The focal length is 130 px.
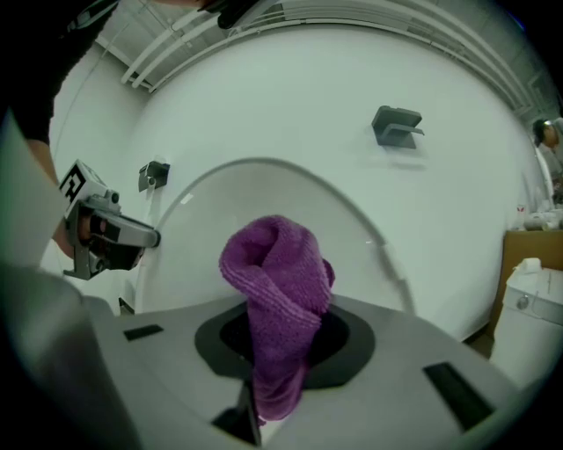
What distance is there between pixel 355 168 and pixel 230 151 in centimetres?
46.3

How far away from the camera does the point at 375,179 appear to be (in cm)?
35.9

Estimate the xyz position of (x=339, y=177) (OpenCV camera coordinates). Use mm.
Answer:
(167, -148, 384)

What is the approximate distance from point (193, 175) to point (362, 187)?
655 mm

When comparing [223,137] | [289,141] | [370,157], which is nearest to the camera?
[370,157]

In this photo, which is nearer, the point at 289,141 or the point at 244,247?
the point at 244,247

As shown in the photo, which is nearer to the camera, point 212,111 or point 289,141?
point 289,141

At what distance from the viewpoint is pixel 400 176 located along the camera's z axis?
1.115 feet

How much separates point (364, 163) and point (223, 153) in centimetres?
52.3

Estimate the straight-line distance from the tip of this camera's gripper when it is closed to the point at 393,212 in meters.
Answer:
0.42

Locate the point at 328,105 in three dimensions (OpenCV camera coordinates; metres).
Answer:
(0.169, -0.467, 0.403)

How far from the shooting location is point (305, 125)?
1.365 feet

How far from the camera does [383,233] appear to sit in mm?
345

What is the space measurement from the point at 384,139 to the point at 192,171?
769mm

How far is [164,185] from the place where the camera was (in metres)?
0.54

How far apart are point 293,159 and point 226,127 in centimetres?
35.8

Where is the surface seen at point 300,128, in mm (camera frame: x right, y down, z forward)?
(55, -347, 419)

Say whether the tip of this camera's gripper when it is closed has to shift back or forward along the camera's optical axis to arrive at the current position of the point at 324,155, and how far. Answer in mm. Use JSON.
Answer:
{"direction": "forward", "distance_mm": 290}

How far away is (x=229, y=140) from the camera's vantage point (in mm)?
473

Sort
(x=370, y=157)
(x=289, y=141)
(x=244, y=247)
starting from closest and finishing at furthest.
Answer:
1. (x=244, y=247)
2. (x=370, y=157)
3. (x=289, y=141)

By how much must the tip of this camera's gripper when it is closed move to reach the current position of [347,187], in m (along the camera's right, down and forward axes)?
(0.198, -0.166, 0.270)

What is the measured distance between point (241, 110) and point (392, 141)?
2.051 ft

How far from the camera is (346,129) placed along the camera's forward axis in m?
0.39

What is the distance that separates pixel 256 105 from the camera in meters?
0.46

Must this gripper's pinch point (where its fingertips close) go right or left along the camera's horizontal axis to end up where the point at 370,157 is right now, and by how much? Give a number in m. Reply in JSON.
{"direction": "right", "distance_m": 0.286}

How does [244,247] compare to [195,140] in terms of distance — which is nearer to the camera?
[244,247]

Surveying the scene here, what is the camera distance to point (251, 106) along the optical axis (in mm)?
469
